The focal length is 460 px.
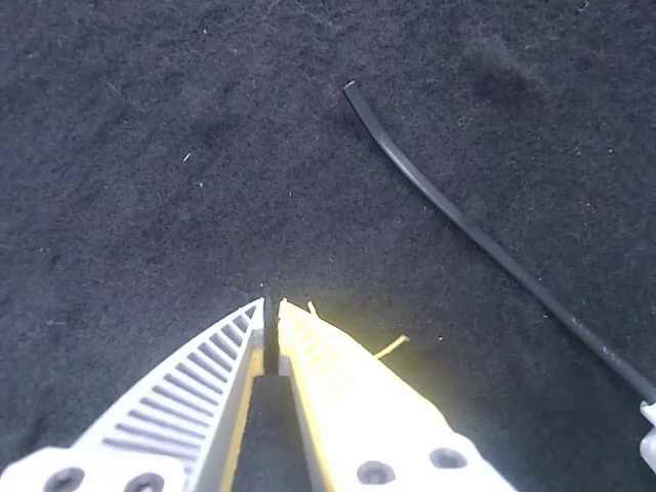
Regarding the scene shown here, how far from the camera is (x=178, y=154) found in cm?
14.4

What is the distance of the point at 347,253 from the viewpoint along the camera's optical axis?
0.455ft

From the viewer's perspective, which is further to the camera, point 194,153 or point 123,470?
point 194,153

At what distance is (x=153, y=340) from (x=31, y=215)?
53 mm

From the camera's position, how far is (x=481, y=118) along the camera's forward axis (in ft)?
0.48

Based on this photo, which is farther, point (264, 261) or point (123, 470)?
point (264, 261)

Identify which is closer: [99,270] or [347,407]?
[347,407]

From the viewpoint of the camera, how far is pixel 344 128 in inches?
5.74

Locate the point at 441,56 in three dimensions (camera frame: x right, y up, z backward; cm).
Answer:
(4.0, 5.9, -15.0)

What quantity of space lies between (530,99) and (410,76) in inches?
1.51

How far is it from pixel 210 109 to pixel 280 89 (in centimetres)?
2.3

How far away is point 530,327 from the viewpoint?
13.5 cm

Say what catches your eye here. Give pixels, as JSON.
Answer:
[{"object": "black cord", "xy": [451, 210]}]

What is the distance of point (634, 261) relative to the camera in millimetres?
138

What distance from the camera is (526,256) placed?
0.14 metres

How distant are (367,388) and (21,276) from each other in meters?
0.11

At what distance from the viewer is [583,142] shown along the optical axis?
145mm

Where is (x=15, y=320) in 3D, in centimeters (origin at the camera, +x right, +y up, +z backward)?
(-8.7, -2.3, -13.5)
